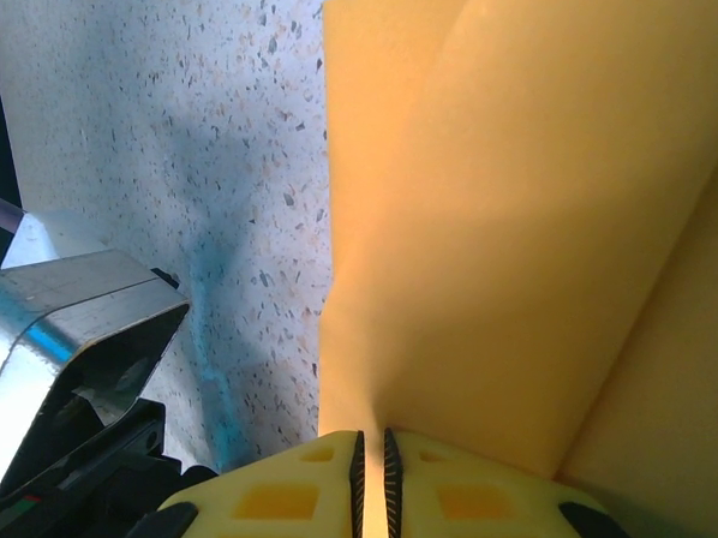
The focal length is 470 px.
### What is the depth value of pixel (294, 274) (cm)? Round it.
About 12 centimetres

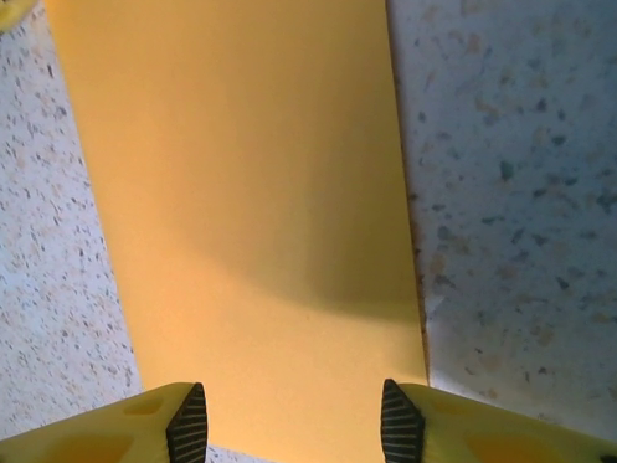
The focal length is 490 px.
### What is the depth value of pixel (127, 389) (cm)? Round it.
About 18 centimetres

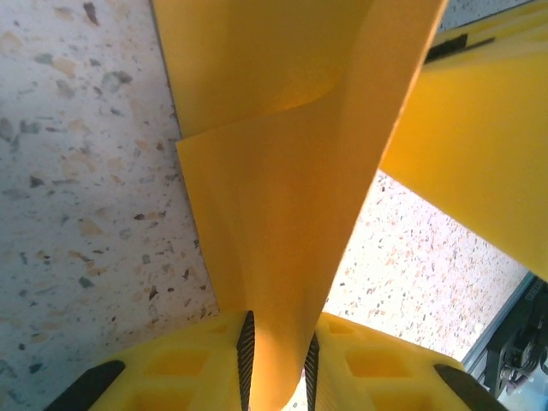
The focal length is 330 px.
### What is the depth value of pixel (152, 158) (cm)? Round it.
About 7 centimetres

